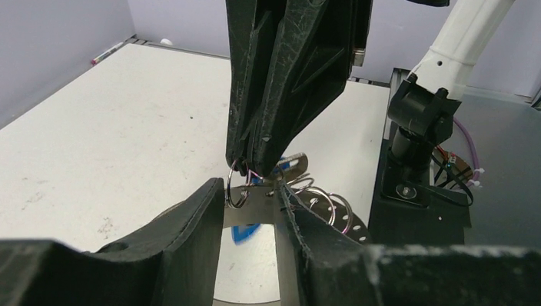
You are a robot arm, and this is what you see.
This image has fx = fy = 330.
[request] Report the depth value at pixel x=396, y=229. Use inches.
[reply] 18.7 inches
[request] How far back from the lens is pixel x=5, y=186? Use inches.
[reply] 20.6 inches
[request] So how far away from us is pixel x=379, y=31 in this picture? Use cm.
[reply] 75.3 centimetres
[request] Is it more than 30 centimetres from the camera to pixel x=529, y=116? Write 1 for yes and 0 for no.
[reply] 1
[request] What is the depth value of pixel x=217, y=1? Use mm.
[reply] 827 millimetres
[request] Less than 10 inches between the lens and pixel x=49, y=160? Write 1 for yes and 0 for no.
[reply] 0
